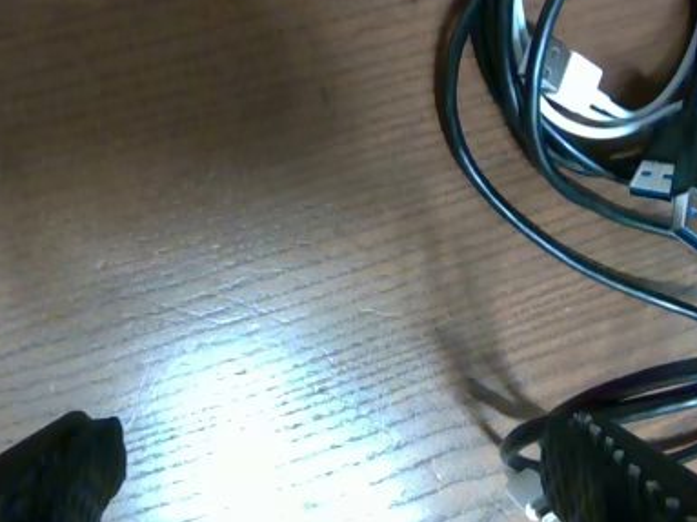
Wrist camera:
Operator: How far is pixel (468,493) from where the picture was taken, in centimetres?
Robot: 19.8
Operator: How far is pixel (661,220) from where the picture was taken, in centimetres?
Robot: 20.3
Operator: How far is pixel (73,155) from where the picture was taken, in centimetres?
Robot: 15.1
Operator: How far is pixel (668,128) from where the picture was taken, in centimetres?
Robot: 18.1
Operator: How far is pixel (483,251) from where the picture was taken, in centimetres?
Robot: 18.7
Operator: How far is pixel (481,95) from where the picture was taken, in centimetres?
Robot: 18.0
